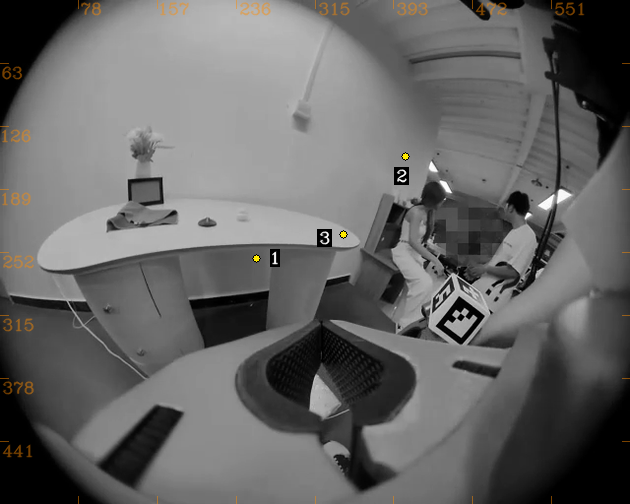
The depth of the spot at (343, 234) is 63.6 centimetres.
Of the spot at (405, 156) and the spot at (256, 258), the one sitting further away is the spot at (405, 156).
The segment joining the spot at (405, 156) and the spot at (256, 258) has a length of 173.5 centimetres.
